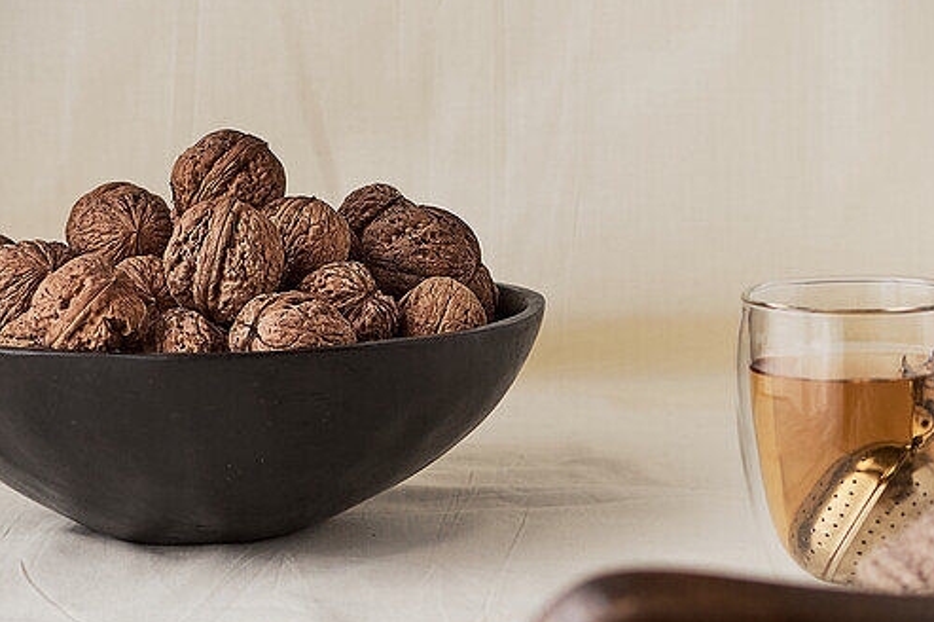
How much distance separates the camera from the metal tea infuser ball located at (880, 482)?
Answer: 105 centimeters
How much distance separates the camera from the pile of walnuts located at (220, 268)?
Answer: 108 centimeters
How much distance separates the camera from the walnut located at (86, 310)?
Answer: 105 centimeters
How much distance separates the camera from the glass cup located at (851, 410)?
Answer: 104 centimeters
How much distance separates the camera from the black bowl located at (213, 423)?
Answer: 105 centimeters
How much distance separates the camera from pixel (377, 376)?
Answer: 105 centimeters
